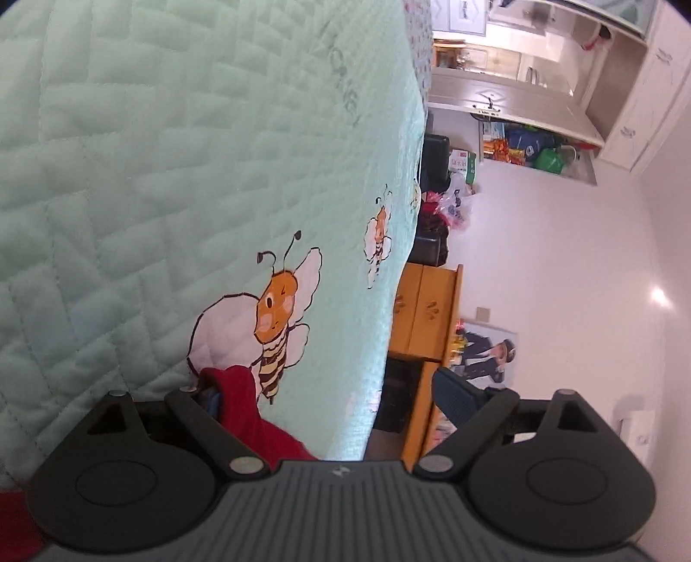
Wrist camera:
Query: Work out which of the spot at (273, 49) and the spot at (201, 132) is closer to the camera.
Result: Pretty sure it's the spot at (201, 132).
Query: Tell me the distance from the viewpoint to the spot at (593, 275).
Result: Estimated at 1.66 m.
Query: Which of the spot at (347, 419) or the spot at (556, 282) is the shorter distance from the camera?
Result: The spot at (347, 419), I think.
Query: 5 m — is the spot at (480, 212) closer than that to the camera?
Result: Yep
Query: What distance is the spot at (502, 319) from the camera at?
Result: About 1.71 m.
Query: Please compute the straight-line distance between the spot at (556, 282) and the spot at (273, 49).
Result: Roughly 2.11 m.
